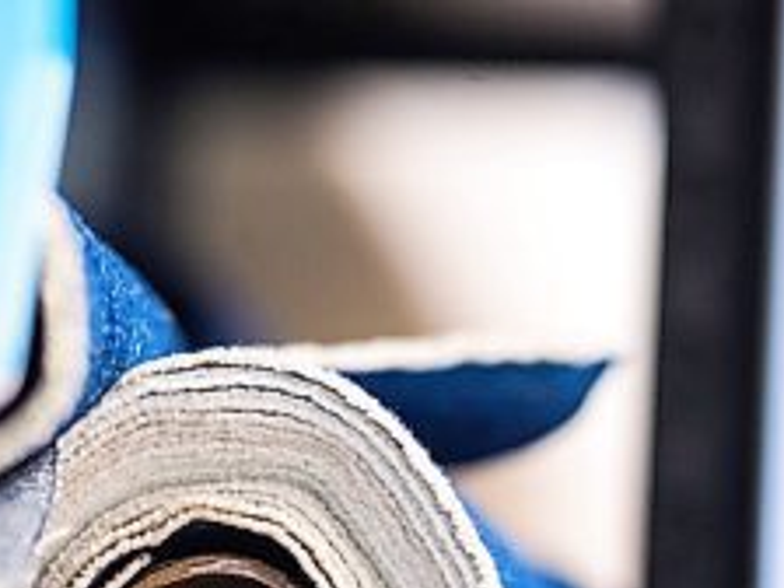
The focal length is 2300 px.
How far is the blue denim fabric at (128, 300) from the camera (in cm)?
59.4
